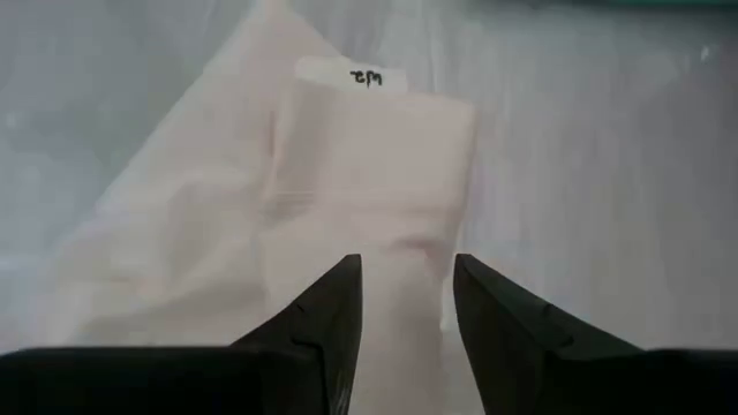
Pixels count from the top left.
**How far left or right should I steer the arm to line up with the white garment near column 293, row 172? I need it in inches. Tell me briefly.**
Close to 1.7 in to the left.

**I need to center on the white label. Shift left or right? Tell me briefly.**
Easy: left.

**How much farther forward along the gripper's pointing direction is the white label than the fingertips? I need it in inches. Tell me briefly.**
About 3.5 in.

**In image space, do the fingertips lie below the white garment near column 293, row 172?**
Yes.

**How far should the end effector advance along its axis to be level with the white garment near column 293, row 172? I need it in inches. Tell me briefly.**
2.4 in.

